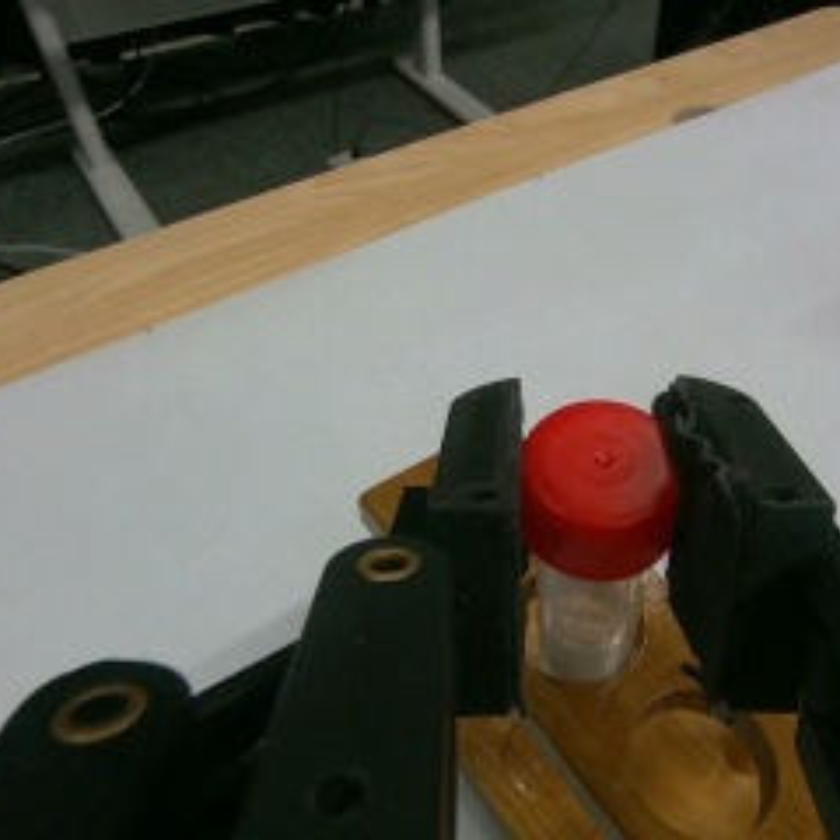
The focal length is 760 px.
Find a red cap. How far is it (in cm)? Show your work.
Position in the image: (600, 505)
Edge pixels: (600, 404), (600, 579)
Size in the image = 579 - 404 = 175 px
True size ≈ 2.0 cm
Depth = focal length × true size / size in the image = 760 × 2.0 / 175 = 8.7 cm
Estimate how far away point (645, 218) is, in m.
0.367
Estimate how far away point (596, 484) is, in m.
0.083
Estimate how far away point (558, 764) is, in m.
0.118
